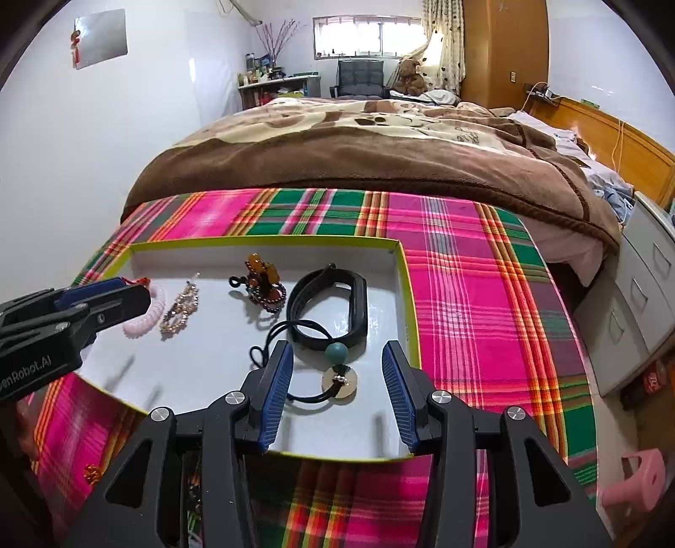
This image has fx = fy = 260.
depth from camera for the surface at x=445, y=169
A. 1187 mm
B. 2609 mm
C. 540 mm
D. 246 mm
C
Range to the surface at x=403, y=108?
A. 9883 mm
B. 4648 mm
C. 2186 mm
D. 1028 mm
D
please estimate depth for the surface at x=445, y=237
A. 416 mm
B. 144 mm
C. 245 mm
C
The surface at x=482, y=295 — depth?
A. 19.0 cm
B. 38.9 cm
A
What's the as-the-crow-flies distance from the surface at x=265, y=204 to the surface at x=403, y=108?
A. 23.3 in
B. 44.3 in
B
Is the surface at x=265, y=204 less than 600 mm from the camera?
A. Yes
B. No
A
